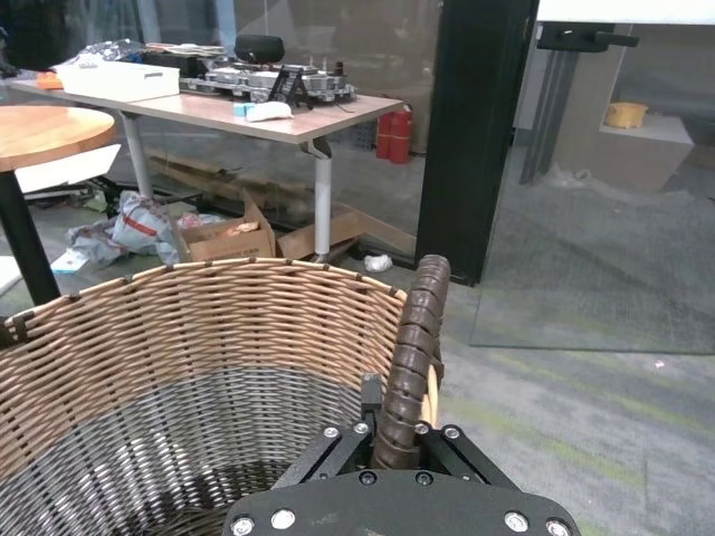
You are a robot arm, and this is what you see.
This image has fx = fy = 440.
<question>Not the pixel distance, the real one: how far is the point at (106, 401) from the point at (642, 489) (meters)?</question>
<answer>About 1.268 meters, straight-line.</answer>
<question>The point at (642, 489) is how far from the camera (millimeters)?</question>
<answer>Its depth is about 1104 millimeters.</answer>
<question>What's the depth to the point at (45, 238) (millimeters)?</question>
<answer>Looks like 2075 millimeters.</answer>
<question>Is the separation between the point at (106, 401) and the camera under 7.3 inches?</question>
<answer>no</answer>
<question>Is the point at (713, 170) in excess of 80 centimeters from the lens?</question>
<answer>yes</answer>
